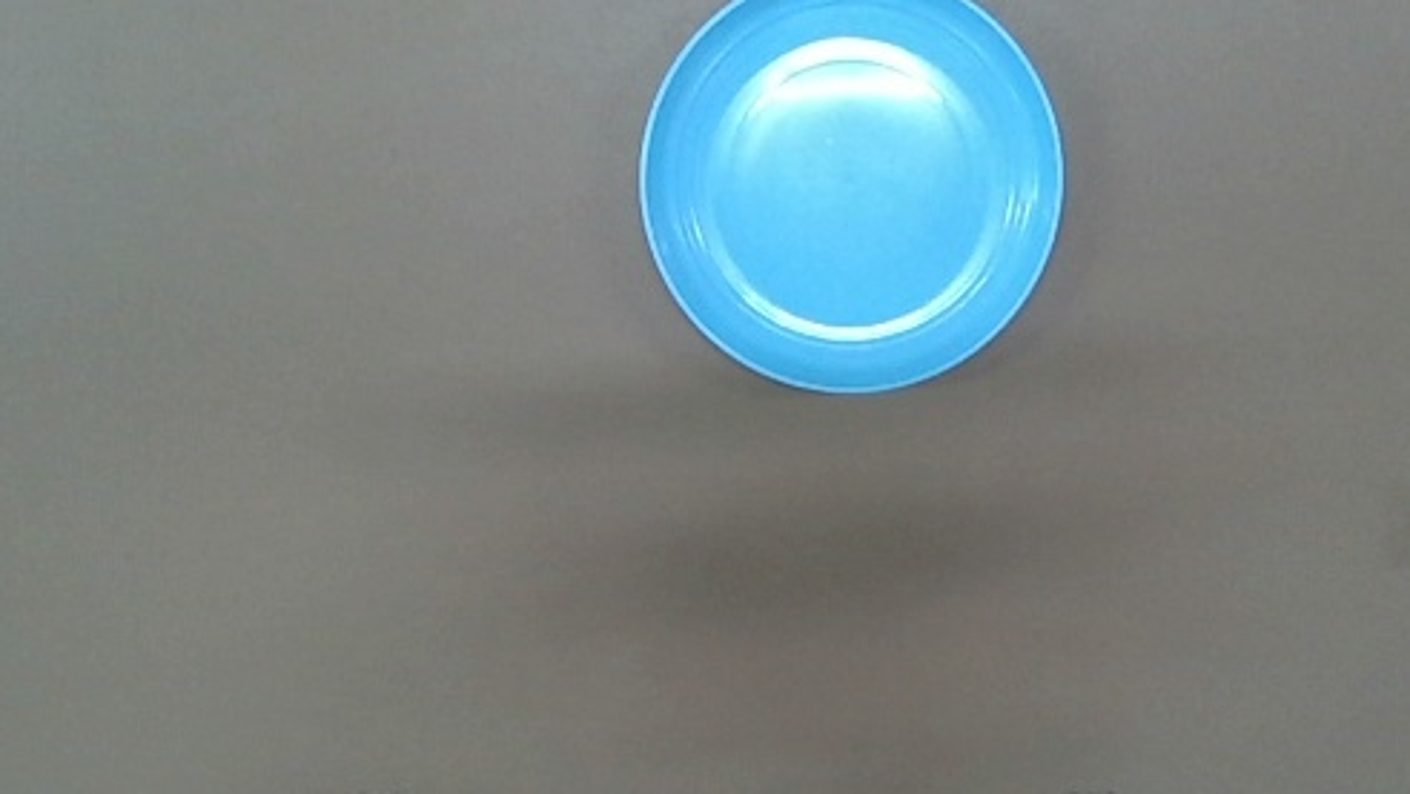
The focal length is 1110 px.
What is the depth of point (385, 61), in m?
0.53
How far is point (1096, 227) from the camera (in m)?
0.55
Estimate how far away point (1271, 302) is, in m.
0.55
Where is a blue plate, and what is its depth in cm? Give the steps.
Location: (849, 141)
Opposite edges: (643, 179), (1061, 179)
Size in pixels = 1061 - 643 = 418 px
True size ≈ 19.6 cm
Distance from the camera = focal length · true size / size in pixels = 1110 · 19.6 / 418 = 52.0 cm
